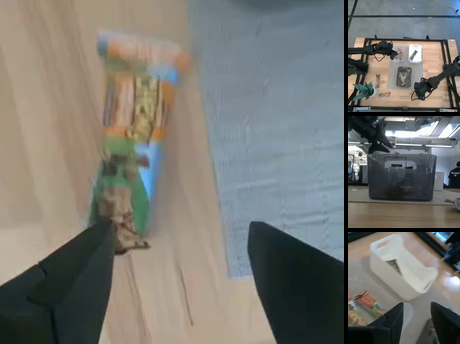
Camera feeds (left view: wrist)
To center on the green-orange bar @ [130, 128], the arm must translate left.
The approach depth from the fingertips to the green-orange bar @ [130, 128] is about 7.4 centimeters.
